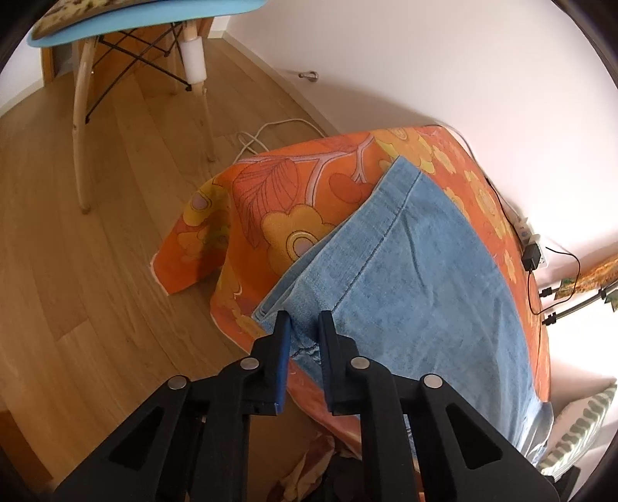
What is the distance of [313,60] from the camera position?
2.034 ft

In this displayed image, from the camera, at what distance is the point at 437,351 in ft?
0.474

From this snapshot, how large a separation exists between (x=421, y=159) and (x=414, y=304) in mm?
238

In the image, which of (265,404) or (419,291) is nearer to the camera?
(265,404)

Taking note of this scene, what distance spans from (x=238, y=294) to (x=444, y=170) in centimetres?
35.1

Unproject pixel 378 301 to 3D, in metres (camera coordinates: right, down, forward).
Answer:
(0.045, 0.027, 0.141)

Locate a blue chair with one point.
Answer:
[128, 42]

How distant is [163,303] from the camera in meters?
0.375

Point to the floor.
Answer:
[85,247]

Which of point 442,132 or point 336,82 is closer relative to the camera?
point 442,132

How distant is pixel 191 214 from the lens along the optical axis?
18.9 centimetres

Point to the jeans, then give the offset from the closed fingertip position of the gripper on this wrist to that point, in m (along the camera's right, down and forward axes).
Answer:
(417, 285), offset (0.081, -0.014, 0.027)

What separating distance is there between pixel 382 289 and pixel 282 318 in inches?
2.76

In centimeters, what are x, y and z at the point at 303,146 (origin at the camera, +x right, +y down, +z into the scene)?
(-0.1, -9.2, 18.5)

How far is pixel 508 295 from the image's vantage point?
0.217 meters

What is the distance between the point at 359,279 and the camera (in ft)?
0.459

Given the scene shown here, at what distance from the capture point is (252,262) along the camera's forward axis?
0.163 m

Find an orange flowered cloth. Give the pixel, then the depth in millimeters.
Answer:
[293,201], 156 millimeters

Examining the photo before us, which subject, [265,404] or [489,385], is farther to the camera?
[489,385]

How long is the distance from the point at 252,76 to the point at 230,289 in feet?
2.958

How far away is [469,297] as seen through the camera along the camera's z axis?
183mm
